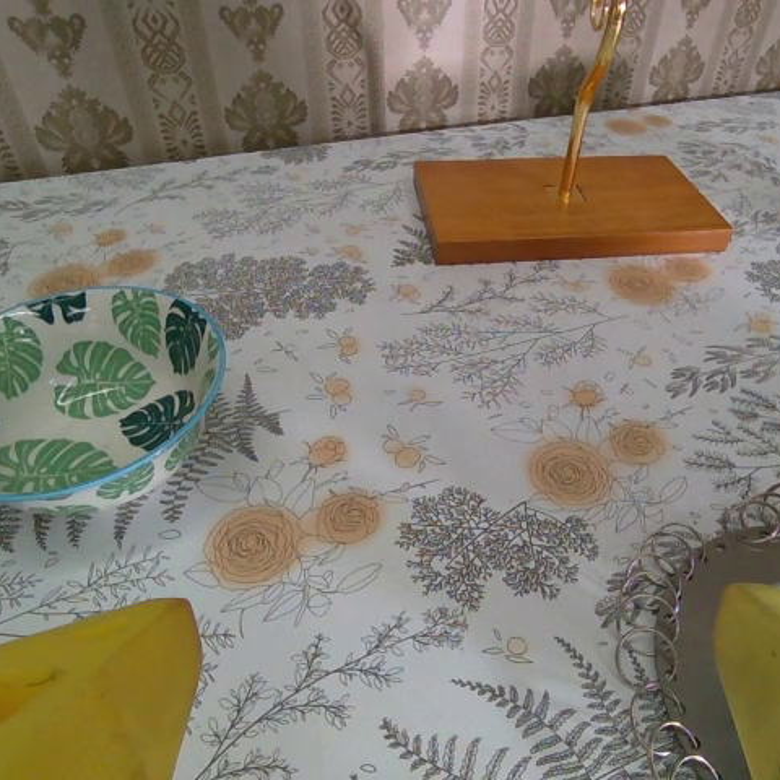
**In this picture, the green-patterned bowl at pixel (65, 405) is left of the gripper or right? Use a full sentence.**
Relative to my fingers, the green-patterned bowl at pixel (65, 405) is on my left.

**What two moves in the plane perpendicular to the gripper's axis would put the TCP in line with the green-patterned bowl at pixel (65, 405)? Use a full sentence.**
The sideways and vertical offset from the gripper's axis to the green-patterned bowl at pixel (65, 405) is 184 mm left and 66 mm down.

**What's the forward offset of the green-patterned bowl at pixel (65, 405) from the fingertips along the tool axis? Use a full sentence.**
Depth-wise, along the approach, the green-patterned bowl at pixel (65, 405) lies in front of the fingers by 198 mm.

